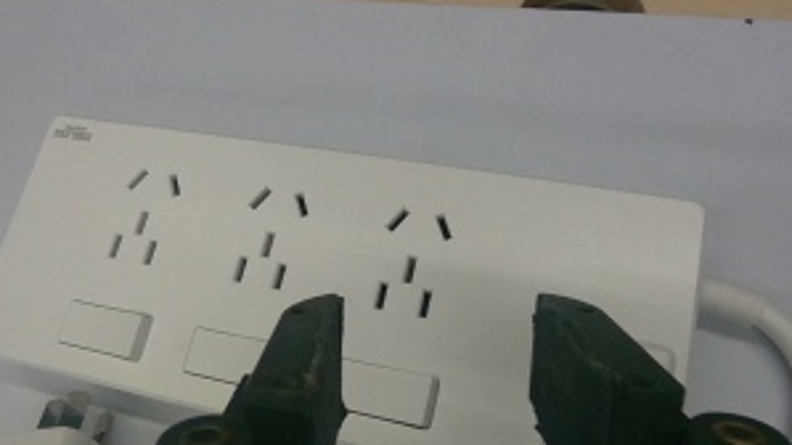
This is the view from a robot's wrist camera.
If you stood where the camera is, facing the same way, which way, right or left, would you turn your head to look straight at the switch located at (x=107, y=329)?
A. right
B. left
B
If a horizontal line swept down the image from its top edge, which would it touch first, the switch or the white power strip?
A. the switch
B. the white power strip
B
